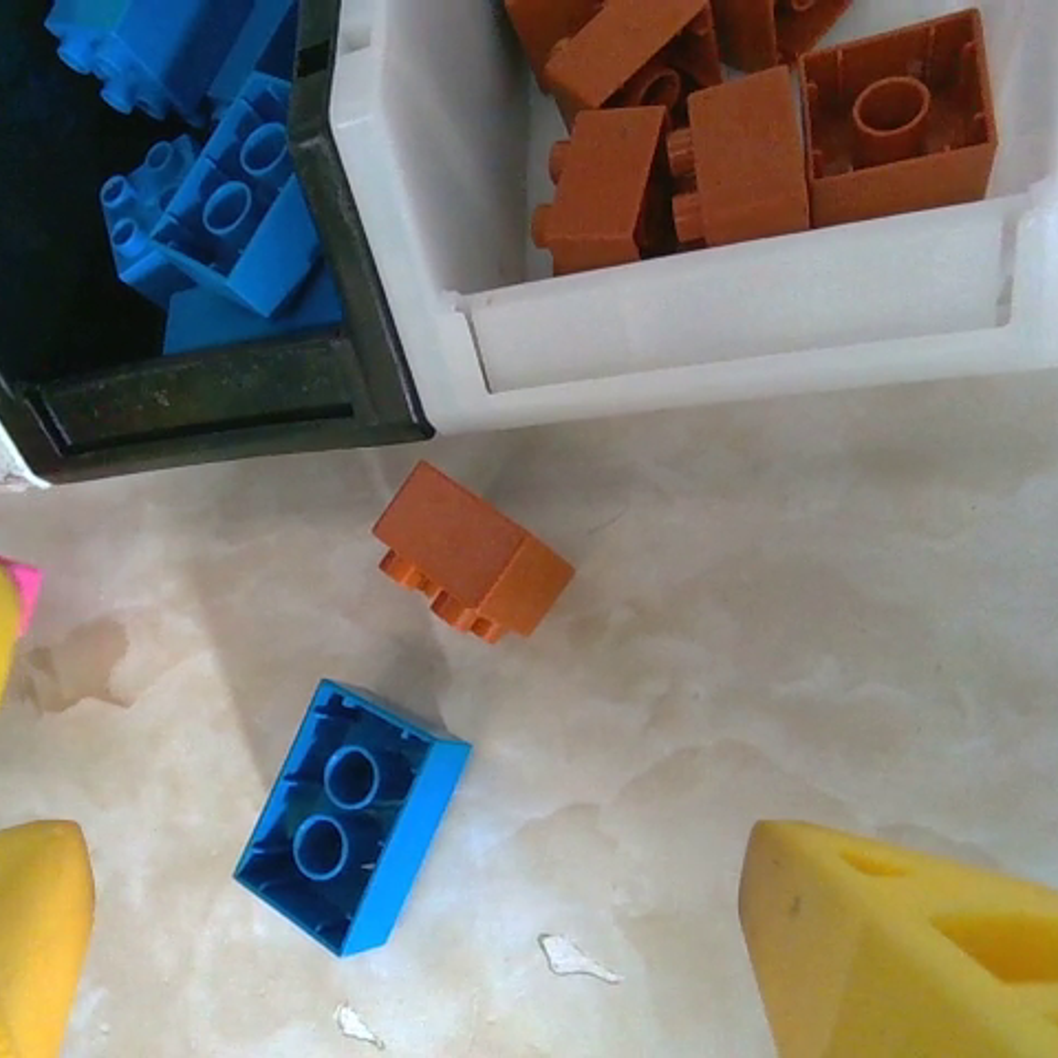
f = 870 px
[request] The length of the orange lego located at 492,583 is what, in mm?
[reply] 41
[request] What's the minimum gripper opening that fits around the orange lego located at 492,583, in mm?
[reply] 25
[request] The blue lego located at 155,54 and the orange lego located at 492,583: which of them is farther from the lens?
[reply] blue lego
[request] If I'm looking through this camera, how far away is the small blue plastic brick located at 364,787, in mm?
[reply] 187
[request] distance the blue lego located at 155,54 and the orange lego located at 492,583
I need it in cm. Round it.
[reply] 17
